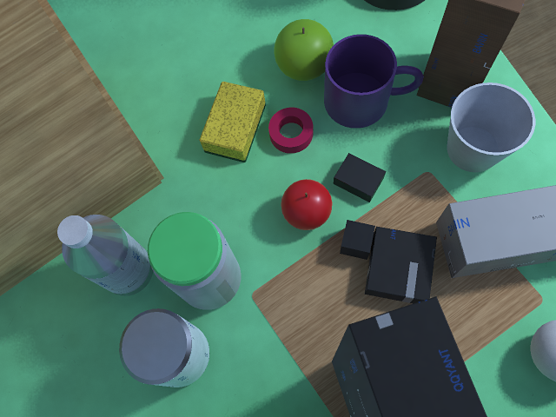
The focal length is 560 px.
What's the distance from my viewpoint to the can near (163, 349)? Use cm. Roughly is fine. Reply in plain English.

The range from the camera to the can near (163, 349) is 54 cm.

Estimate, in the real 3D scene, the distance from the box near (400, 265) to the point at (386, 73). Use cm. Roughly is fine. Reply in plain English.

A straight line from the box near (400, 265) to the point at (386, 73) would be 25 cm long.

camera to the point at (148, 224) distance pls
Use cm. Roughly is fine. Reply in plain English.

The point at (148, 224) appears at a camera distance of 71 cm.

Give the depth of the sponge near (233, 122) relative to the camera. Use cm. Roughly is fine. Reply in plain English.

From where the picture was taken, the sponge near (233, 122) is about 71 cm away.

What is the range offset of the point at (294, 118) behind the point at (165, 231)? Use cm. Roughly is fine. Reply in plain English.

The point at (294, 118) is farther from the camera than the point at (165, 231) by 18 cm.

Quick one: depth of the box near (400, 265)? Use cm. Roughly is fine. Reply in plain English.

The box near (400, 265) lies at roughly 64 cm from the camera.

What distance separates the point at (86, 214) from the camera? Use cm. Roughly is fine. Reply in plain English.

From the lens, the point at (86, 214) is about 66 cm away.

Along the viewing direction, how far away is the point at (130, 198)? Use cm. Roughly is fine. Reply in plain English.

In this image, the depth of the point at (130, 198) is roughly 70 cm.

